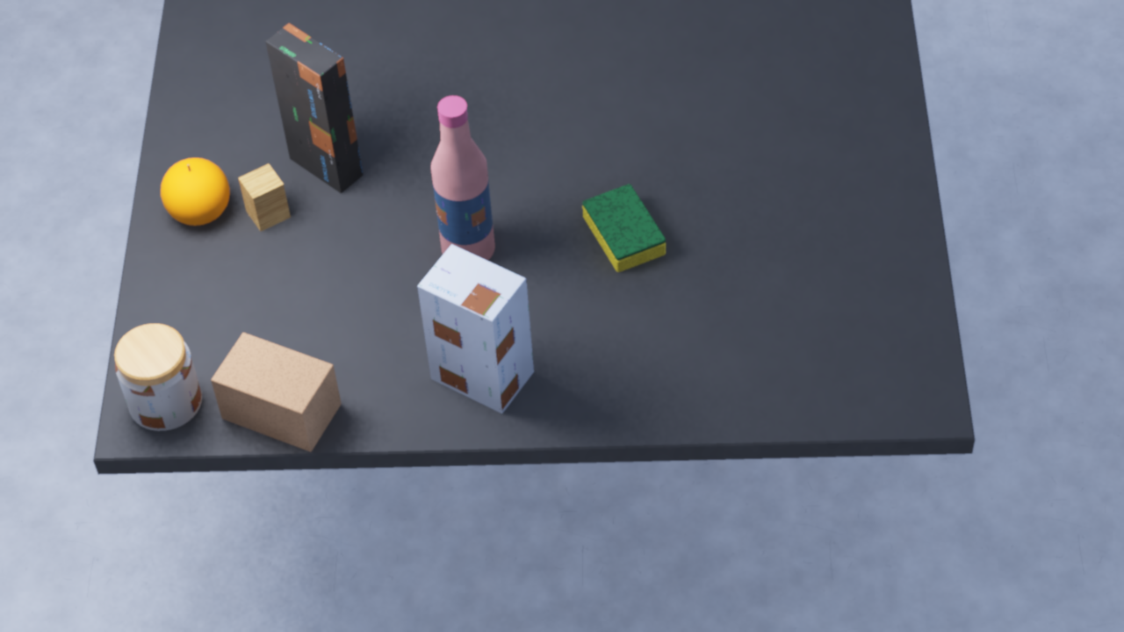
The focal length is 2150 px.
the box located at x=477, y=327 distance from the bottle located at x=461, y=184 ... 0.19 m
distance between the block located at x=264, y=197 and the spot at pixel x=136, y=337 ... 0.26 m
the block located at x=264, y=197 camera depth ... 2.41 m
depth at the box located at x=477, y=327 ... 2.18 m
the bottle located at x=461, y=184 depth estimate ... 2.29 m
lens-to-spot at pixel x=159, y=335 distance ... 2.24 m
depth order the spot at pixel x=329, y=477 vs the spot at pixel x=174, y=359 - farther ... the spot at pixel x=329, y=477
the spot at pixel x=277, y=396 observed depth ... 2.22 m
